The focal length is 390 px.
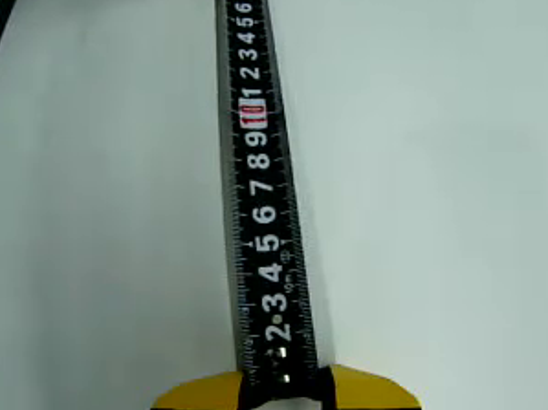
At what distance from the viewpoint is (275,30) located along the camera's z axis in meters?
0.168

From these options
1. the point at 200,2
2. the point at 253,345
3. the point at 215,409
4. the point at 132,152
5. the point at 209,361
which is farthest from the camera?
the point at 200,2

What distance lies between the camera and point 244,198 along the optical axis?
4.98 inches

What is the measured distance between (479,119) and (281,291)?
0.370 feet

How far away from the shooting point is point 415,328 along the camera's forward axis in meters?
0.130

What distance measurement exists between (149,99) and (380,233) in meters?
0.113

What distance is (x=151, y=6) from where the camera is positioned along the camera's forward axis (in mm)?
179

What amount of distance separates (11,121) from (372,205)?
0.594ft

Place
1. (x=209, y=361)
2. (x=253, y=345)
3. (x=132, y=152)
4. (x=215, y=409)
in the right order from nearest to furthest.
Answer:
(x=215, y=409) < (x=253, y=345) < (x=209, y=361) < (x=132, y=152)

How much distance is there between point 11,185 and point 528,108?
0.248 metres

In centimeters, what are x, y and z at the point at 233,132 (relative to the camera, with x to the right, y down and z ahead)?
(-1.4, -2.5, 13.4)

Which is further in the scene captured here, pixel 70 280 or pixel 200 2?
pixel 200 2

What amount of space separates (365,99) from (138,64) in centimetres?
10.6

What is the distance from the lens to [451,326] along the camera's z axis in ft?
0.424

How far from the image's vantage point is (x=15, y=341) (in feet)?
0.446

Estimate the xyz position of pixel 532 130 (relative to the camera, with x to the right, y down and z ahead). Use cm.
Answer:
(11.8, -3.2, 14.7)

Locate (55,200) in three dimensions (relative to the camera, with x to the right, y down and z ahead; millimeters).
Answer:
(-96, -1, 152)

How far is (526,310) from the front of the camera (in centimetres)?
12.8

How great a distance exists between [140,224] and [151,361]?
54mm

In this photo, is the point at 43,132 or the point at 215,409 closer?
the point at 215,409

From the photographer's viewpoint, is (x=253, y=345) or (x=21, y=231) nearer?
(x=253, y=345)

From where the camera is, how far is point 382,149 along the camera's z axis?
0.149 m

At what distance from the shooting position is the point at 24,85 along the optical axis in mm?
172
